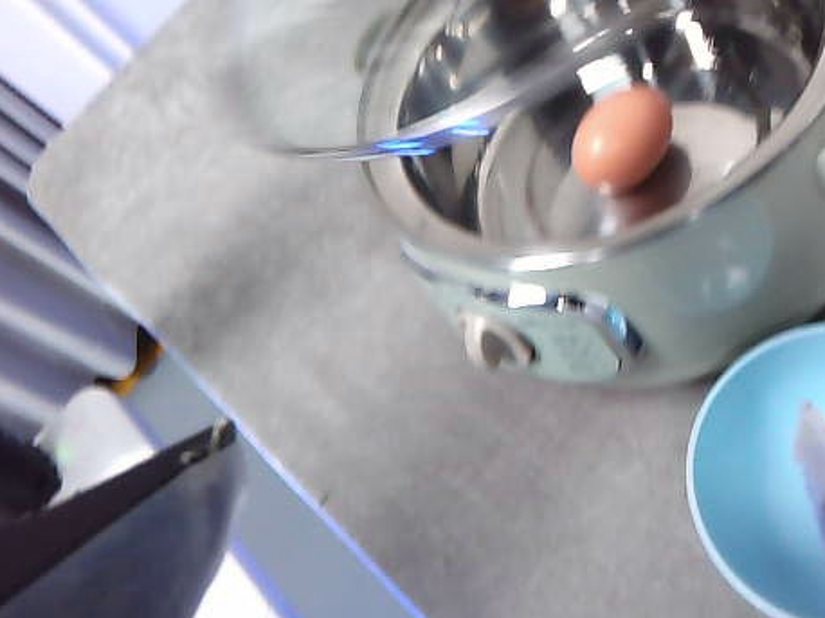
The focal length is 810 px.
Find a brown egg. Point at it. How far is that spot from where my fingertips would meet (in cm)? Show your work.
Where the fingertips would meet: pixel (528, 442), depth ≈ 13.4 cm
Brown egg: pixel (620, 143), depth ≈ 39.2 cm
Ahead = object depth − fingertip depth = 39.2 − 13.4 = 25.8 cm
Right of the fingertips ≈ 4.4 cm
Down from the fingertips ≈ -9.5 cm
Straight-line distance = √(ahead² + right² + down²) = √(25.8² + 4.4² + (-9.5)²) = 27.8 cm
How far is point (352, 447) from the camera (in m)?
0.47
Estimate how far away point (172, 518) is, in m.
0.10
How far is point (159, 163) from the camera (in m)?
0.71
